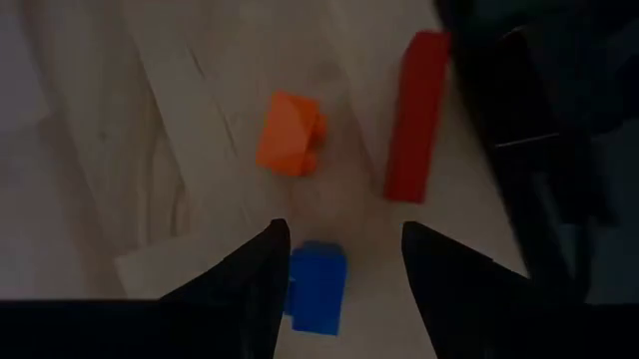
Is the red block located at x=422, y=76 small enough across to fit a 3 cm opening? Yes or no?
yes

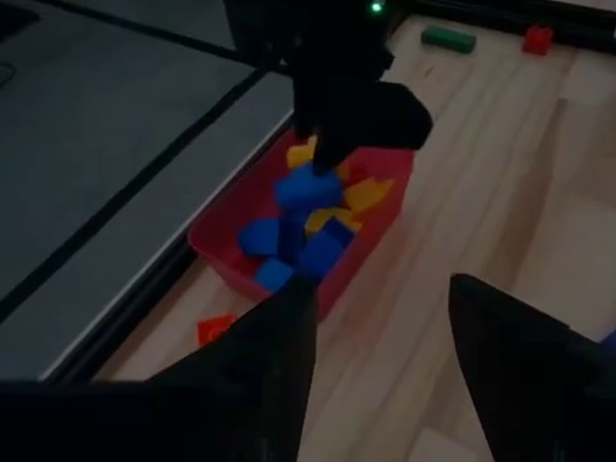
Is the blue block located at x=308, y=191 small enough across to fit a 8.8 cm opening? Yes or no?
yes

